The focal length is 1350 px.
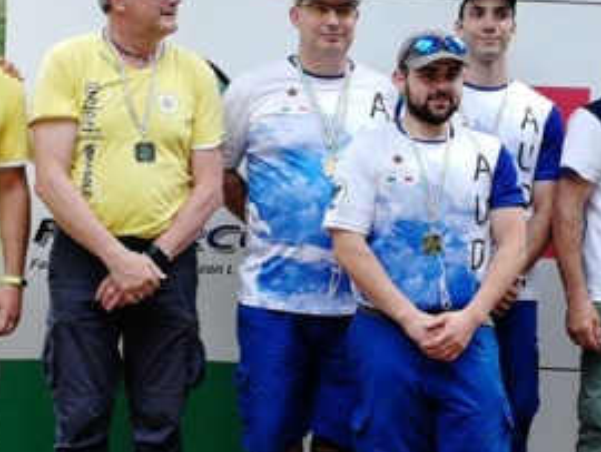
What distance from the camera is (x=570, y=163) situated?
4486mm

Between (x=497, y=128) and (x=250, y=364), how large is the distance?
1.17 meters

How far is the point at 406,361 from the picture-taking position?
4.16 meters

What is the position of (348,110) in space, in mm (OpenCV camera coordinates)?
(161, -389, 4528)

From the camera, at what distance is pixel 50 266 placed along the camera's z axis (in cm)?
439

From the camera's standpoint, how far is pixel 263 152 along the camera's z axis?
451 cm

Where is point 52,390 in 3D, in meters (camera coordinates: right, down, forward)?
(-0.84, 0.56, 4.60)

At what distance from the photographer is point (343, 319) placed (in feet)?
14.8

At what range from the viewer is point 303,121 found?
4.49 metres

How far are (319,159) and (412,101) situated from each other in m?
0.43

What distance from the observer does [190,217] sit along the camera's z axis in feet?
14.2

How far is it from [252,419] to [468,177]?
3.65 feet

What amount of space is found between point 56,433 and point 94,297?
0.56m

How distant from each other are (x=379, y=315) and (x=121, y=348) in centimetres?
96

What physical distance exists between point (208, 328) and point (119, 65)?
3.87 feet

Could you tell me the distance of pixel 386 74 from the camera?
5.03 metres

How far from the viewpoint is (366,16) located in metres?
5.00

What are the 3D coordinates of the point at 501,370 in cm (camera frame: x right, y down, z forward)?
(70, 50, 466)
